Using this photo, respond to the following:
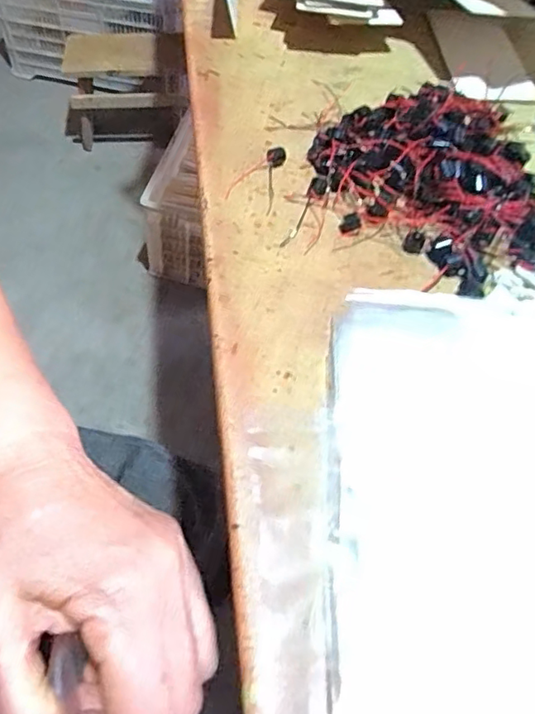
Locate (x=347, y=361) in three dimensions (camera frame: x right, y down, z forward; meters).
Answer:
(0.041, 0.000, 0.314)

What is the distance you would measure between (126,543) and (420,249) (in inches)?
9.86

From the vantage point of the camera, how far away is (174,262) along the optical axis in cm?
119.6

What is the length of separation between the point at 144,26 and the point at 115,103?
9.20 inches

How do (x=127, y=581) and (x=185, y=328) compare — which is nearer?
(x=127, y=581)

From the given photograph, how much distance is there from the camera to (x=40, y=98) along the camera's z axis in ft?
5.413

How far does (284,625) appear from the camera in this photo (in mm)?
246

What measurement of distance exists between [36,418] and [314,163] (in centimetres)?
26.0

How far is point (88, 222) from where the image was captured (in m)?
1.355

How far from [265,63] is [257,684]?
0.446 metres

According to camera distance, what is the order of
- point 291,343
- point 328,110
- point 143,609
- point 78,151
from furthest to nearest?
point 78,151, point 328,110, point 291,343, point 143,609

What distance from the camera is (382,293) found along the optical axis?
338 millimetres

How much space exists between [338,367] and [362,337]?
2.4 cm

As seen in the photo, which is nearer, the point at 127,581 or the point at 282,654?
the point at 127,581

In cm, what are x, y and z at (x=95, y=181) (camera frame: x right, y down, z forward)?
(-45.9, -47.0, 138.2)

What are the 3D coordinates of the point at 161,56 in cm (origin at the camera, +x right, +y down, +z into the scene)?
(-27.4, -79.3, 133.2)

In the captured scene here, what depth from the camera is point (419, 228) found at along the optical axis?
1.196ft

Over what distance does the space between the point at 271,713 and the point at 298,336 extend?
6.63 inches

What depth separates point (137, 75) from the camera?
1348mm

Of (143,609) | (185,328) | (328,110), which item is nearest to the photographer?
(143,609)

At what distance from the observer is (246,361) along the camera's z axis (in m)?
0.305

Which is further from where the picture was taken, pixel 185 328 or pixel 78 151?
pixel 78 151

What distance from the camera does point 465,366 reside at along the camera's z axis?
317 mm
